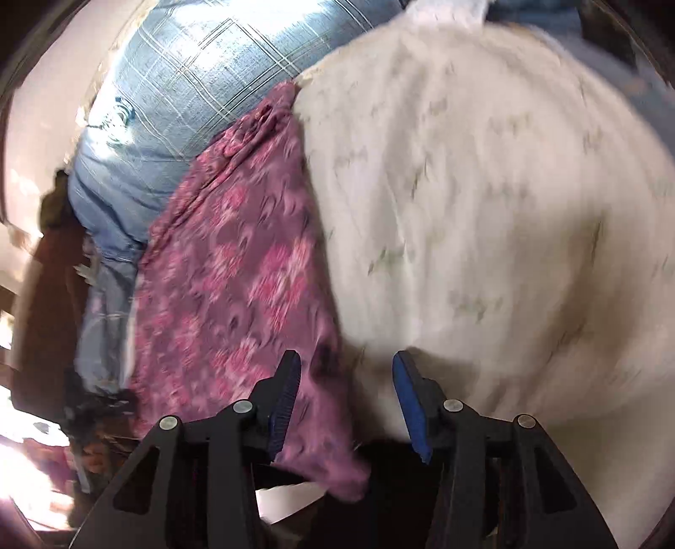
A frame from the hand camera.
Prompt: How far from the surface at (499, 401) is the surface at (538, 219) (centimeters)? Digits only.
Response: 9.6

Prompt: What's the camera depth reading for the surface at (546, 283) (centimeters)? Digits only.
Response: 9.8

Prompt: I'm trying to figure out if the surface at (237, 370) or the surface at (447, 424) is closer to the camera. Which?
Response: surface at (447, 424)

Prompt: Camera distance of the surface at (499, 401) (centimeters)? Digits only.
Response: 10.7

Prompt: Say the depth of the surface at (290, 69). Give it in centimeters. Digits only.
Response: 32.8

Prompt: Give me the depth of the surface at (460, 183). Give it in centimeters. Digits only.
Response: 13.0

Prompt: The surface at (538, 219) — depth (centimeters)? Digits only.
Response: 10.2

Prompt: What is the true 3D distance from the surface at (447, 424) to the surface at (460, 183) (centimeters)? Digits only.
Response: 12.4

